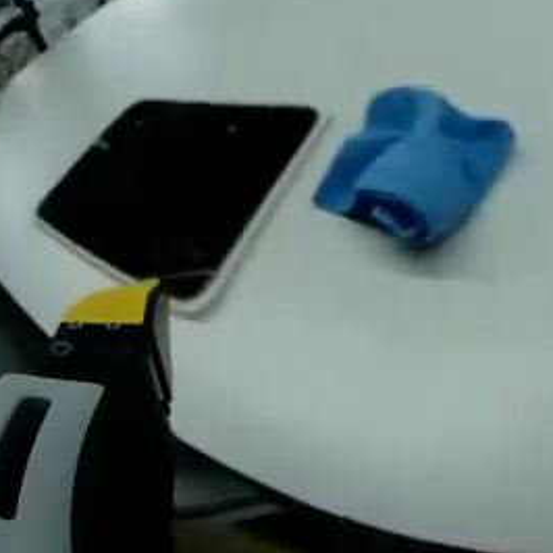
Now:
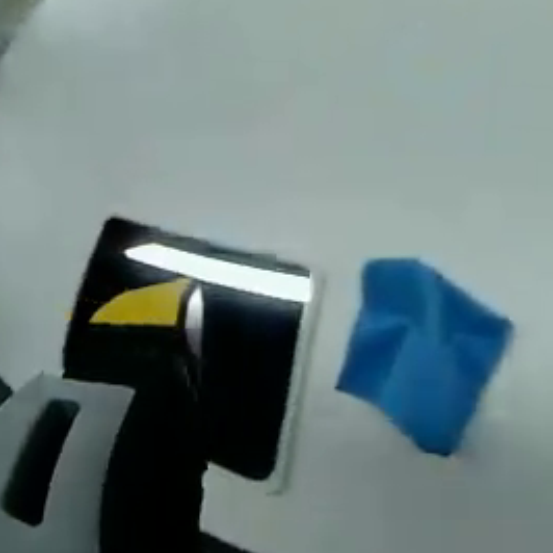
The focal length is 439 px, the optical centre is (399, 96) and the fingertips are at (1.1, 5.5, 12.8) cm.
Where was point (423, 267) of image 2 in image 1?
[425, 90]
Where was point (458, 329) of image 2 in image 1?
[457, 136]
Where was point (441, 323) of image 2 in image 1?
[438, 127]
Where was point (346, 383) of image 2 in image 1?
[323, 193]
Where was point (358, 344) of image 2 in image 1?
[345, 155]
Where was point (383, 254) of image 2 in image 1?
[388, 88]
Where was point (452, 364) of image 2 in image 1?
[445, 154]
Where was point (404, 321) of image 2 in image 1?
[397, 133]
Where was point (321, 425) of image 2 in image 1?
[286, 241]
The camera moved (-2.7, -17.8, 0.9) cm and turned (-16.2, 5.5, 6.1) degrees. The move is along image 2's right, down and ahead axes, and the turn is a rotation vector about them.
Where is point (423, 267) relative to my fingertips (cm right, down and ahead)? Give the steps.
In image 1: (425, 90)
Lens distortion: small
Without the rotation = (425, 90) rotated by (16.2, -5.5, -6.1) degrees = (375, -38)
Shift in y = -38 - 267 = -305 px
Pixels from centre = -38 - 96 = -134 px
Depth = (focal length * move down - pixels from centre * move ahead) / shift = (439 * (-17.8) - (-134) * 0.9) / (-305) = (-7814.2 - (-120.6)) / (-305) = -7693.6 / (-305) = 25.2 cm
Right of the camera ~ 1.4 cm
Down from the camera ~ 10.3 cm
From the fingertips = (right, down, depth) - fingertips = (1.4, 10.3, 25.2) - (1.1, 5.5, 12.8) = (0.3, 4.8, 12.4) cm
Is that point where the fingertips would close? no
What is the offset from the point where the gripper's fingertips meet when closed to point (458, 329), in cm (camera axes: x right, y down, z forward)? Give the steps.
In image 1: (457, 136)
Lens distortion: too large to triangulate
Depth ~ 22.0 cm
Right of the camera ~ 3.3 cm
Down from the camera ~ 13.1 cm
From the fingertips = (right, down, depth) - fingertips = (3.3, 13.1, 22.0) - (1.1, 5.5, 12.8) = (2.2, 7.6, 9.2) cm
Is that point where the fingertips would close? no
